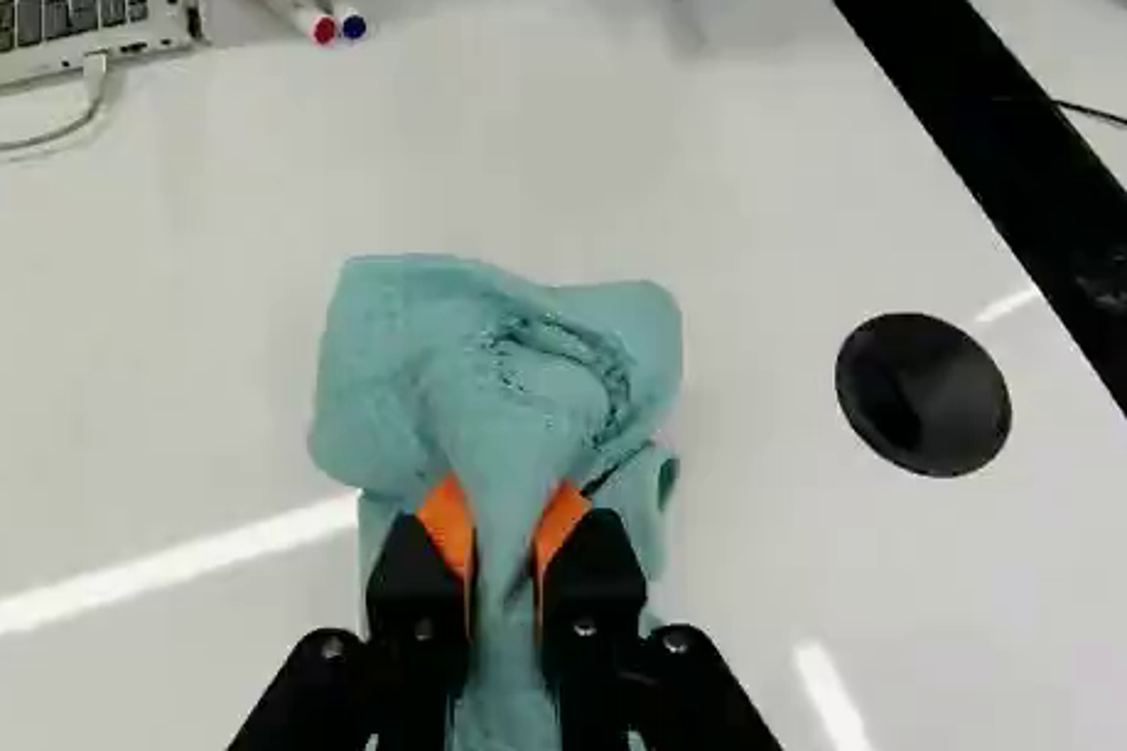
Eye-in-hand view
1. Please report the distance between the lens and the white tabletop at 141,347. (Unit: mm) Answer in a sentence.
Relative to the camera, the white tabletop at 141,347 sits at a depth of 308 millimetres.
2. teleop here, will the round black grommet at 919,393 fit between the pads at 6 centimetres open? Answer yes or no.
no
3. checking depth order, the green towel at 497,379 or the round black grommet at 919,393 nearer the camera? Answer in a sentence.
For the green towel at 497,379 versus the round black grommet at 919,393, closer to the camera is the green towel.
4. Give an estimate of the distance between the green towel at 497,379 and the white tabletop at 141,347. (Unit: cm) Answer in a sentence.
As the crow flies, the green towel at 497,379 to the white tabletop at 141,347 is 24.7 centimetres.
